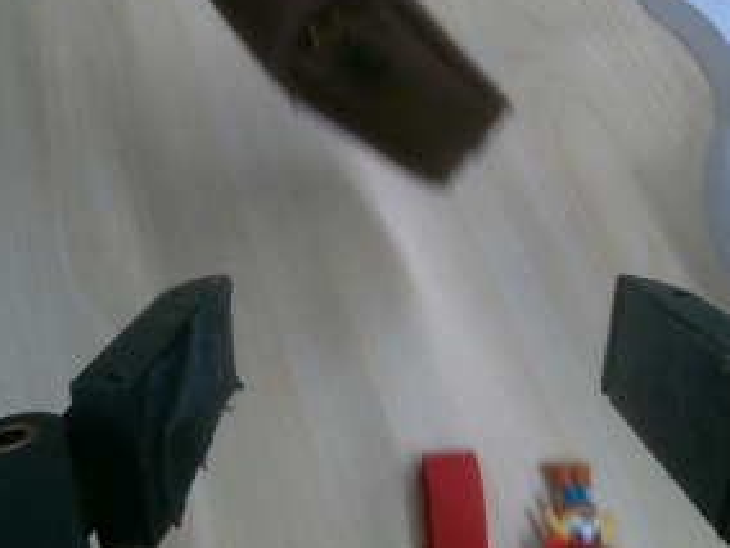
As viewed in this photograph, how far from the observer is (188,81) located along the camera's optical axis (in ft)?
0.742

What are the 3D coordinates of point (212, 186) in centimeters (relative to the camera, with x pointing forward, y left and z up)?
(20.9, 5.7, 3.3)

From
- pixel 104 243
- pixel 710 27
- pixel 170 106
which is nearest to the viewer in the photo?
pixel 104 243

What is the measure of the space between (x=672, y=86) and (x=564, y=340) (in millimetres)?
142

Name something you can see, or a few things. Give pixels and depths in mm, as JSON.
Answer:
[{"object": "red strap", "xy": [453, 505], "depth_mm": 165}]

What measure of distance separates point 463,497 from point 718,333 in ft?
0.353

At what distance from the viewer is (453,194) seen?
21.9 centimetres

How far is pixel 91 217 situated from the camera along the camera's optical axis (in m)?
0.199

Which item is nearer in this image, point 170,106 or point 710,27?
point 170,106

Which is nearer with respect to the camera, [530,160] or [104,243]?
[104,243]

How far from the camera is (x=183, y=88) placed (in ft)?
0.737

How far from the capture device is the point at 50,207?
19.9cm

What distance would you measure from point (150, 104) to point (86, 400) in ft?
0.600

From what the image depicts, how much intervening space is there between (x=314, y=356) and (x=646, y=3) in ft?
0.783

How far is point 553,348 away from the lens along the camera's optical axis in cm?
20.0

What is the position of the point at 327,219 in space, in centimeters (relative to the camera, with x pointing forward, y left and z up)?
(20.9, 1.4, 2.0)

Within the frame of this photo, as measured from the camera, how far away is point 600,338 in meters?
0.203

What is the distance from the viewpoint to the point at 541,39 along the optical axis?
257 mm
